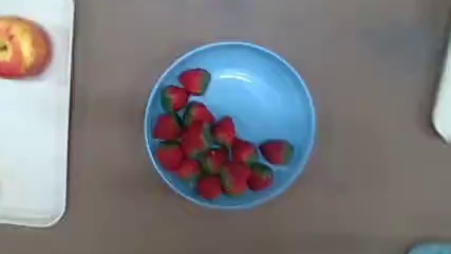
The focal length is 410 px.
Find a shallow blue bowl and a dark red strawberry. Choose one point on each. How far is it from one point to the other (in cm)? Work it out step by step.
Shallow blue bowl: pixel (255, 88), depth ≈ 48.2 cm
Dark red strawberry: pixel (196, 78), depth ≈ 45.5 cm
Offset across the image ≈ 6.9 cm
Depth offset = 48.2 - 45.5 = 2.7 cm
Distance = sqrt(offset across the image^2 + depth offset^2) = sqrt(6.9^2 + 2.7^2) = 7.4 cm
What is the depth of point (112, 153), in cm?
51.0
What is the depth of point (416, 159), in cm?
50.9
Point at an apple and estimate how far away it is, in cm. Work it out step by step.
Pixel: (13, 49)
Edges: (12, 17), (12, 77)
Size in the image = 77 - 17 = 60 px
Physical size ≈ 6.3 cm
Depth = focal length * physical size / size in the image = 410 * 6.3 / 60 = 43.0 cm
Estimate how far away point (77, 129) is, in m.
0.50
